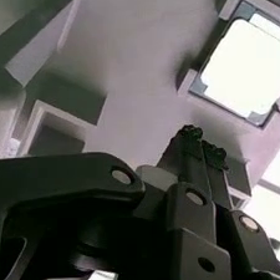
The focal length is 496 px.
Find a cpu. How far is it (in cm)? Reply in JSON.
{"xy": [252, 67], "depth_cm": 25.9}
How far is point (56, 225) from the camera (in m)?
0.103
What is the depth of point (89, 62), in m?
0.277
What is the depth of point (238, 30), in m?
0.250
